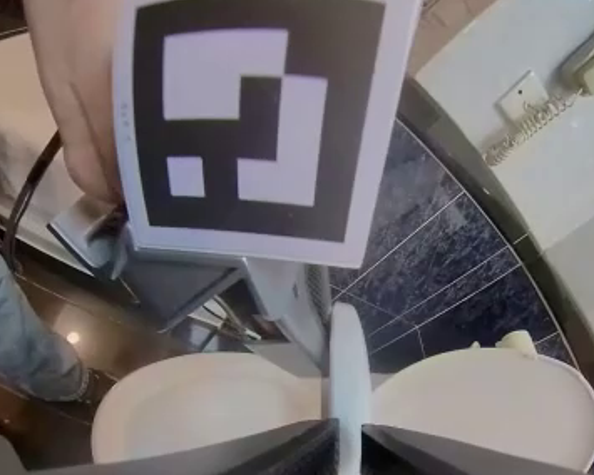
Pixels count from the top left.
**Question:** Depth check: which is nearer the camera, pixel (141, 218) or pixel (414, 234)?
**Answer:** pixel (141, 218)

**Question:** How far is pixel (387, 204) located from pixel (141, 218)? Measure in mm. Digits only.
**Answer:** 480

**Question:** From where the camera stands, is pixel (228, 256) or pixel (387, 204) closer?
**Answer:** pixel (228, 256)

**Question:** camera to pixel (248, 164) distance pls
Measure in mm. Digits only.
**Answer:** 72

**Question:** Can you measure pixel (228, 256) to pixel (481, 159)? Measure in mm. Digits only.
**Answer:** 504

